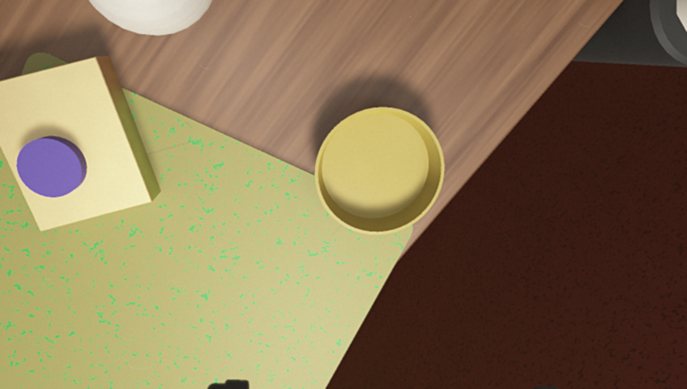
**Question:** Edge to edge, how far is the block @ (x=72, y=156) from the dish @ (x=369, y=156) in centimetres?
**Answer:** 9.4 centimeters

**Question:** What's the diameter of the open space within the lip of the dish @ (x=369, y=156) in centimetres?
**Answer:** 7.5 centimeters

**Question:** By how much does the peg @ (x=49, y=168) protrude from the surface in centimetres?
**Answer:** 0.8 centimeters

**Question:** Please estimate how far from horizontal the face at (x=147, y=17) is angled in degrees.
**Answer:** 50°

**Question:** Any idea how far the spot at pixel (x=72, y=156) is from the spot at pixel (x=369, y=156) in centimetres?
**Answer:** 16.7 centimeters

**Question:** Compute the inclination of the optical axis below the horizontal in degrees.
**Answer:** 72°

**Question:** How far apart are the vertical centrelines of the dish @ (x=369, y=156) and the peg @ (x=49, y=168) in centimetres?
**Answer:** 18.2 centimeters

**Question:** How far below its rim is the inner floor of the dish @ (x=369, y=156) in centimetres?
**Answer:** 1.5 centimeters

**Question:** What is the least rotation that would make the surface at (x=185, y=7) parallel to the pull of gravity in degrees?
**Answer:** 29°

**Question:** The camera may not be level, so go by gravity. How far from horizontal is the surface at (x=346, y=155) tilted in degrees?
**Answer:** 0°

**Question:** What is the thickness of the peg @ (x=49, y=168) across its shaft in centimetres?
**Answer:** 3.2 centimeters

